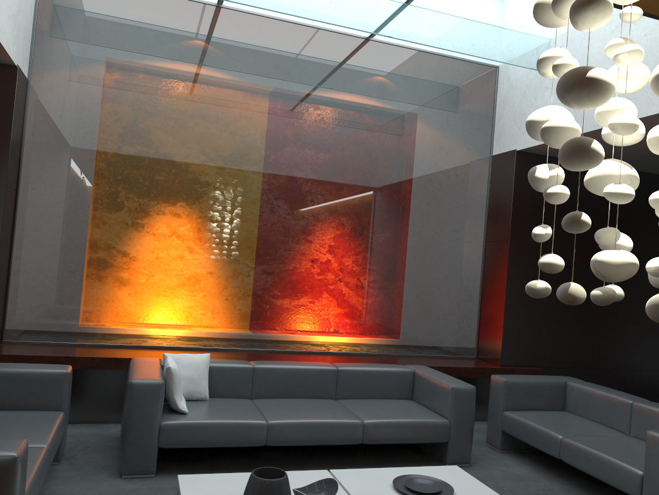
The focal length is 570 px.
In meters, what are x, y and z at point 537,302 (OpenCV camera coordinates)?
(2.34, 0.62, 6.44)

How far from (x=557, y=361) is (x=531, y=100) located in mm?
2949

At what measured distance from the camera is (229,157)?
5.84m

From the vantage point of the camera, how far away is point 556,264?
169cm

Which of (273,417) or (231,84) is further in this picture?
(231,84)

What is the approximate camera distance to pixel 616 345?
22.3ft

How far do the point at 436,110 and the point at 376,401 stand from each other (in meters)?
3.42

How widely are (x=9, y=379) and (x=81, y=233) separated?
1.83 metres

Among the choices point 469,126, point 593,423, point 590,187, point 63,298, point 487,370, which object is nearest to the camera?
point 590,187

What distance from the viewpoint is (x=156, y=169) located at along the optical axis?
5.61 metres

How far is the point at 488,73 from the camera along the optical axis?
6808 millimetres

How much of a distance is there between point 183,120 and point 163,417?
2.99 meters

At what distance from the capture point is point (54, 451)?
137 inches

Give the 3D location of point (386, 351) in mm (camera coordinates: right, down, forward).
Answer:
(637, 1162, 6380)

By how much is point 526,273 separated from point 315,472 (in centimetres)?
363

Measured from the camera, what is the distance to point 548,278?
6.49 meters

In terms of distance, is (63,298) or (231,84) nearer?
(63,298)

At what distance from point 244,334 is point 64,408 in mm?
2124

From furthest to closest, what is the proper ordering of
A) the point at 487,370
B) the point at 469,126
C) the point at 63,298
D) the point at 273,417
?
the point at 469,126 > the point at 487,370 > the point at 63,298 > the point at 273,417

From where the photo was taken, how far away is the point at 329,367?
503cm

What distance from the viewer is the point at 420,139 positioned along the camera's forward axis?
6523 mm

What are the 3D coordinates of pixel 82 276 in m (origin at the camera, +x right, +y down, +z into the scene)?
(-2.34, 0.27, 5.40)

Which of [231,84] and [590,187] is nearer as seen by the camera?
[590,187]
